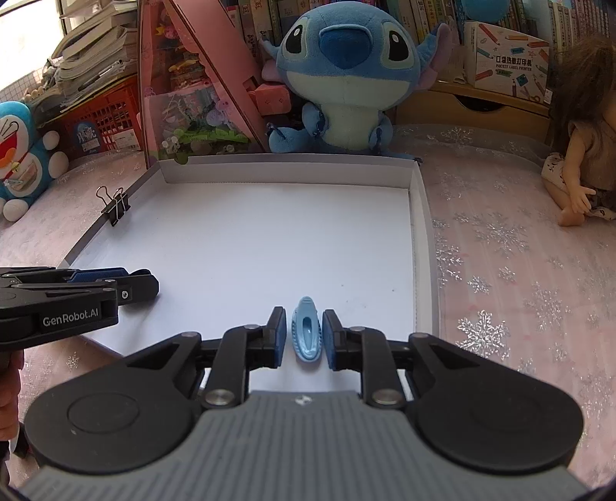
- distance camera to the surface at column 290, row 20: 12.6 inches.
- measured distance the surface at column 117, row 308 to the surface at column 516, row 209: 13.6 inches.
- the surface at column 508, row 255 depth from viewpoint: 7.8 inches.
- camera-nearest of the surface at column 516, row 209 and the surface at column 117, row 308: The surface at column 117, row 308.
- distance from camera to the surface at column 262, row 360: 3.6 inches.
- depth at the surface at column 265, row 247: 9.1 inches.
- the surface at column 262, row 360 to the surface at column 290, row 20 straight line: 16.9 inches.
